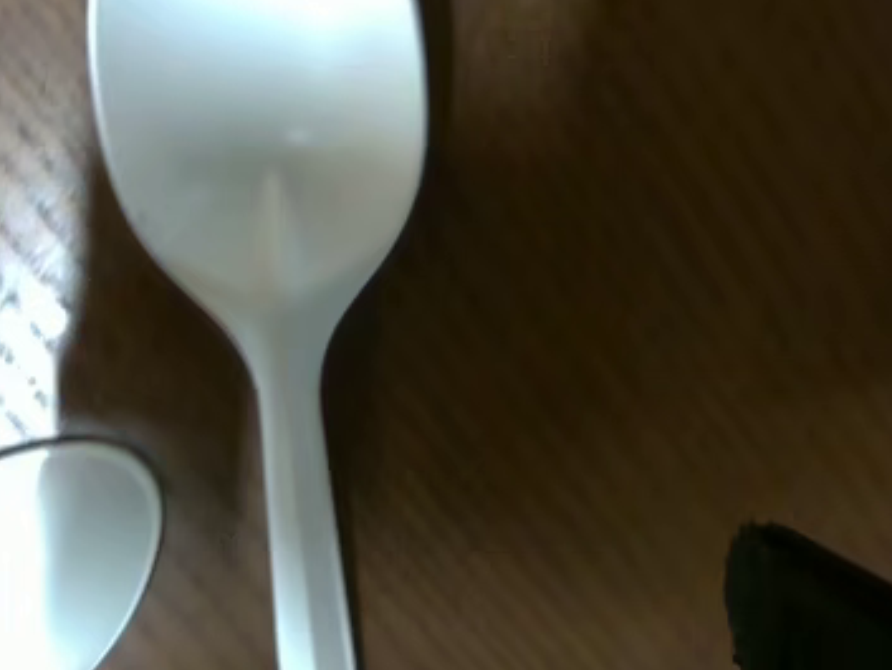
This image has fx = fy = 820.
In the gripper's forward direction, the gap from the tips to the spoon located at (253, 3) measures 27 mm.
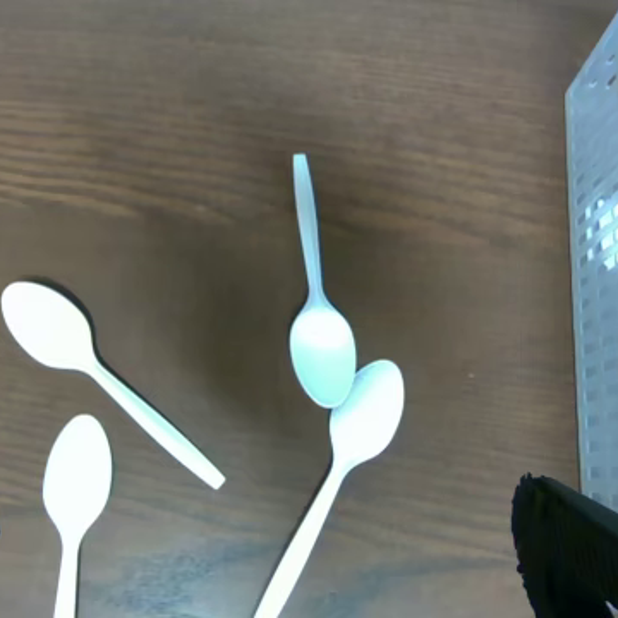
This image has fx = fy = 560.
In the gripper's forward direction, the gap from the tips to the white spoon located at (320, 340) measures 208 mm.
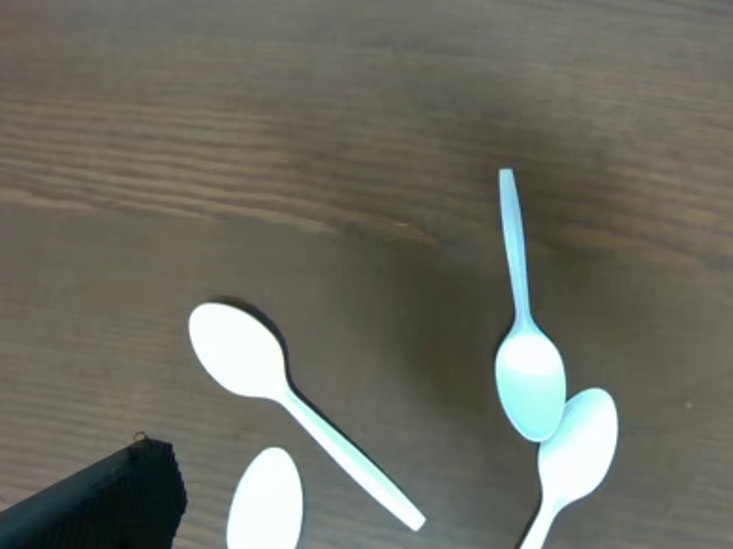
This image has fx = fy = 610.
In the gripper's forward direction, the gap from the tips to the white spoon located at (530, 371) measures 197 mm.
